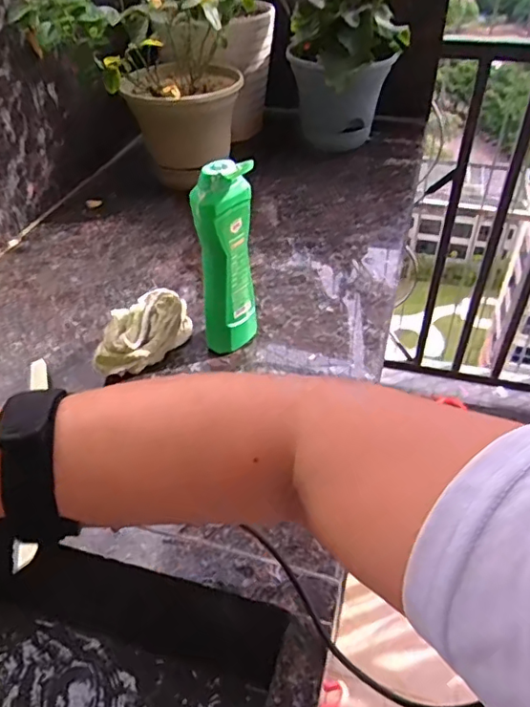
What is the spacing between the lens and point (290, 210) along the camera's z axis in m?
0.864

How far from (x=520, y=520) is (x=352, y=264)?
0.604m

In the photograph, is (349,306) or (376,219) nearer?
(349,306)

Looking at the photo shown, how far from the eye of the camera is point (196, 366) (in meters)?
0.600

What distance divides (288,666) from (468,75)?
1152 millimetres

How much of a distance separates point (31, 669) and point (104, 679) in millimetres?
74

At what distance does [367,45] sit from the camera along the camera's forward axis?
2.946 ft

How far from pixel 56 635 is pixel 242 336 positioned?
1.201ft

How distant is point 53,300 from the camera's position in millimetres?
698

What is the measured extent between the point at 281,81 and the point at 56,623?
3.314ft

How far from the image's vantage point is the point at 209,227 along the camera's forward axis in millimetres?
510

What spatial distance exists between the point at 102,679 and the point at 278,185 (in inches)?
29.52

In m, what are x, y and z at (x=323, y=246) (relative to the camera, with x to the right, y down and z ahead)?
(0.084, -0.156, 0.788)

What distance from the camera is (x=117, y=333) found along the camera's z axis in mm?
566

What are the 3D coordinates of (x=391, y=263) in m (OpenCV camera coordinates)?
(0.173, -0.124, 0.747)

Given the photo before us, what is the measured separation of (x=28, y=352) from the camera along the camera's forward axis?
0.628 m

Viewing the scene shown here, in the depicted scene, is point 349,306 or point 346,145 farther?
point 346,145

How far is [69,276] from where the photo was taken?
0.740 m

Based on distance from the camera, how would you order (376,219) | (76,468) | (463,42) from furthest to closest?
1. (463,42)
2. (376,219)
3. (76,468)

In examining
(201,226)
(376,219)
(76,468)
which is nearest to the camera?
(76,468)

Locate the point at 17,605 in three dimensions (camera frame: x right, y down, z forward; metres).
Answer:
(-0.262, 0.267, 0.578)

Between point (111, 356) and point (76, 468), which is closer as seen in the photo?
point (76, 468)

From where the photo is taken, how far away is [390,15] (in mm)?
979
